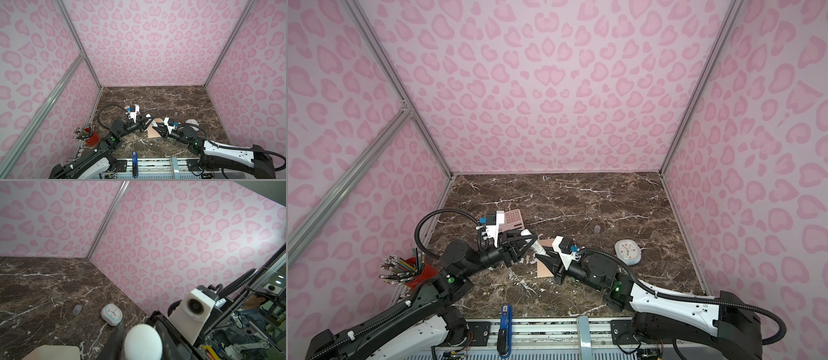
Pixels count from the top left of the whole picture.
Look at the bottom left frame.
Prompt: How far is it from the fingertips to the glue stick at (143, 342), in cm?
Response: Approximately 3.0cm.

